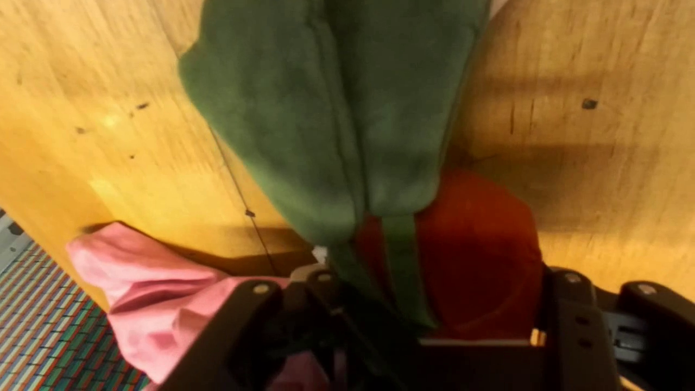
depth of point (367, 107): 0.10 m
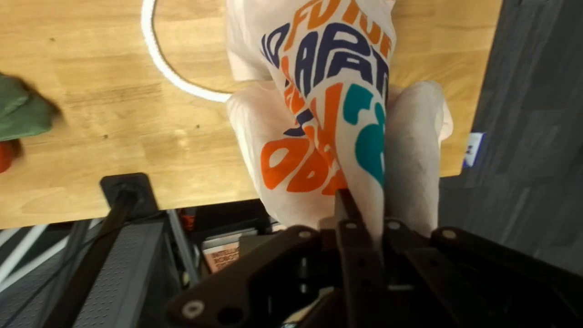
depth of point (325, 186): 0.17 m
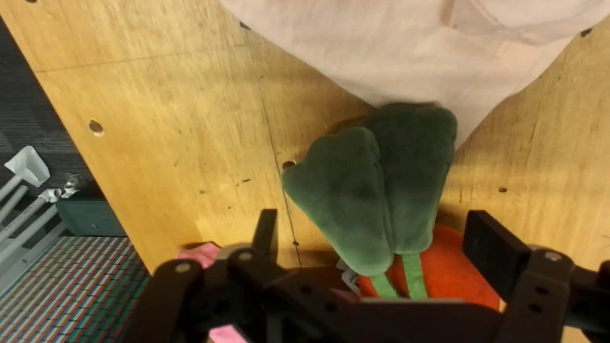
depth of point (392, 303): 0.10 m
